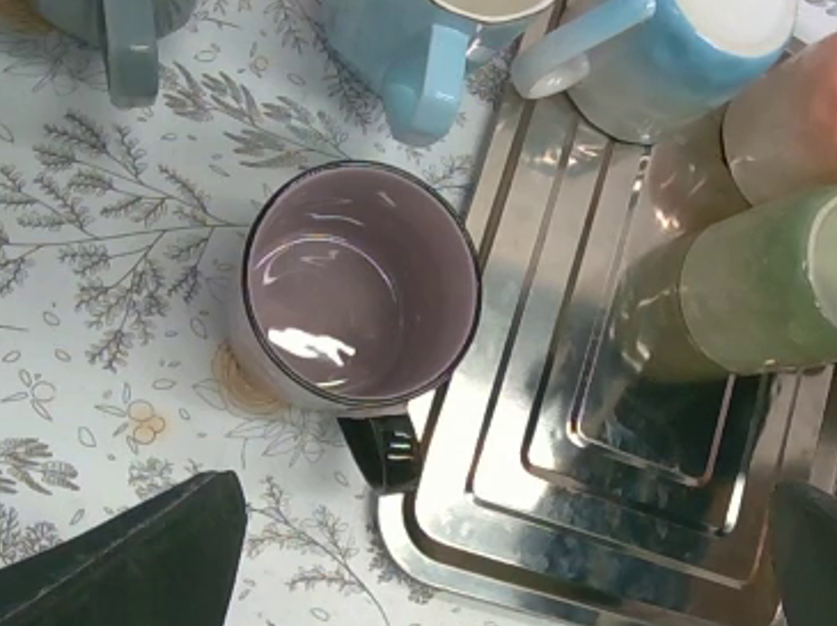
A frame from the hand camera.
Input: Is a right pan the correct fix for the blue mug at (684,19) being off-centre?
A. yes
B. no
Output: A. yes
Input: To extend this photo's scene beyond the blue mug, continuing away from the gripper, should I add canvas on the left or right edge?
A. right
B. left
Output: A. right
